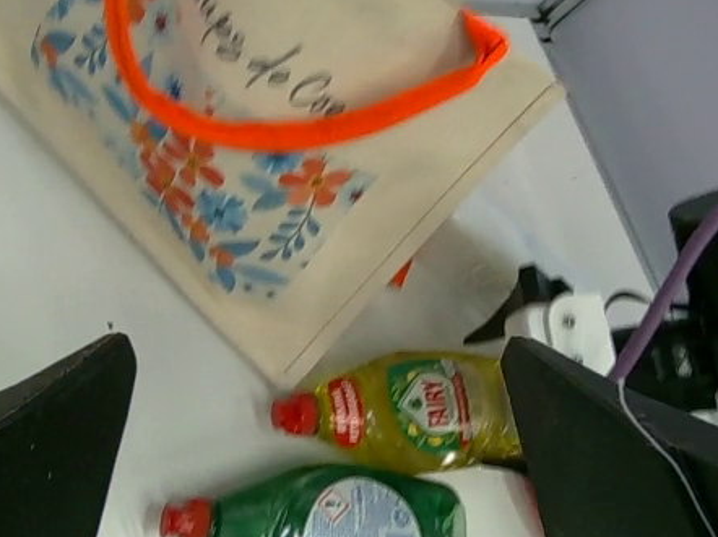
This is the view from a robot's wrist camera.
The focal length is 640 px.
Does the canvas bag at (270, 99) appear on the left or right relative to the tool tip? left
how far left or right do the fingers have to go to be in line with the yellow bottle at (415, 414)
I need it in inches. right: 2.4 inches
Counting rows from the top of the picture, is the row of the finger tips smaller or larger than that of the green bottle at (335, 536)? smaller
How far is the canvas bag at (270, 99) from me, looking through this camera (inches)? 12.8 inches
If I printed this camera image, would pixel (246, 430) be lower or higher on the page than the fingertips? lower
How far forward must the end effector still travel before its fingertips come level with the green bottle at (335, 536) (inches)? 2.0 inches
